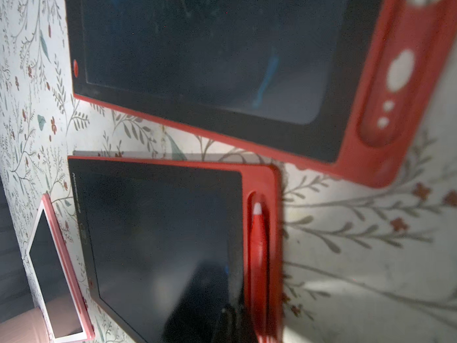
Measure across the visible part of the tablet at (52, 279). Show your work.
Real size ≈ 18.8 cm
Edges: (34, 221), (73, 341)
Apparent size = √((73 - 34)² + (341 - 221)²) = 126 px
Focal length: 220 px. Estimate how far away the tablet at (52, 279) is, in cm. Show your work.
Depth = focal length · real size / apparent size = 220 · 18.8 / 126 = 32.8 cm
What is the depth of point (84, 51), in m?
0.152
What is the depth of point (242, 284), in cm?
9.8
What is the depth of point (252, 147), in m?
0.083
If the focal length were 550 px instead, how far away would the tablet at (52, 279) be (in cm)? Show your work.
Depth = focal length · real size / apparent size = 550 · 18.8 / 126 = 82.1 cm
